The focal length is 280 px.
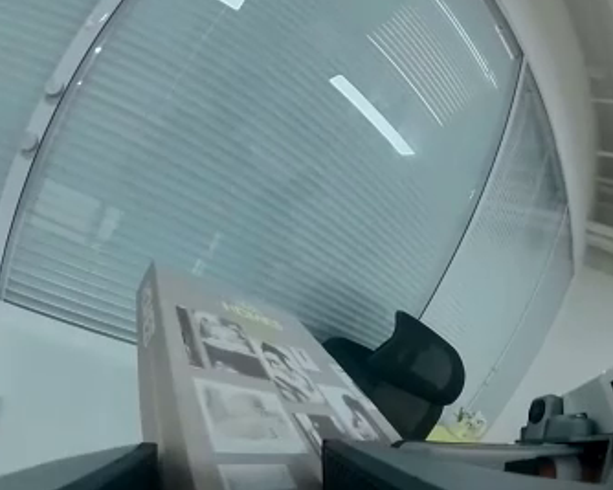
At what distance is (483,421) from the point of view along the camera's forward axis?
1.257m

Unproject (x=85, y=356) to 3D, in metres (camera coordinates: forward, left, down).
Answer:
(0.323, 0.349, 0.167)

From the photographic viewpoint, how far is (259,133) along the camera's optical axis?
1.758 ft

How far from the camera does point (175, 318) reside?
110mm

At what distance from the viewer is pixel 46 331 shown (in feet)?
1.022

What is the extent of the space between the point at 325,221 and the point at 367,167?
0.168 meters

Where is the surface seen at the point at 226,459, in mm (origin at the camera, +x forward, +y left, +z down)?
(69, 23, 69)

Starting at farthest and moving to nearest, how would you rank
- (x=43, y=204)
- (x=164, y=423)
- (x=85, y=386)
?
(x=43, y=204)
(x=85, y=386)
(x=164, y=423)

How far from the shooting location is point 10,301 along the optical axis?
1.028ft

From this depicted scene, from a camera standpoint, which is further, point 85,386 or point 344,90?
point 344,90

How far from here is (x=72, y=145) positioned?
36.1cm

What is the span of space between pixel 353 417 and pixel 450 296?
1.004 m

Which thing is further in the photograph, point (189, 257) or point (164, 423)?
point (189, 257)

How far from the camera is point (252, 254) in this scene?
572 millimetres

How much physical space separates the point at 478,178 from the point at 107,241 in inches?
43.12

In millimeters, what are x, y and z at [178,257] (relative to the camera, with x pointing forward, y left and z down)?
(492, 240, 18)

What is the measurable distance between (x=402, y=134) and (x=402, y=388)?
65.0 centimetres

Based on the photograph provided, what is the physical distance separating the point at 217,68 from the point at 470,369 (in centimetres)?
161.9

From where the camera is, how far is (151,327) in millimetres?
107

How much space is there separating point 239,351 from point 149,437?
5.4 cm

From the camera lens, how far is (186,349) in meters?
0.099

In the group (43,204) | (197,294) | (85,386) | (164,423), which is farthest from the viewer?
(43,204)

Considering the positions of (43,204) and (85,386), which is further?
(43,204)
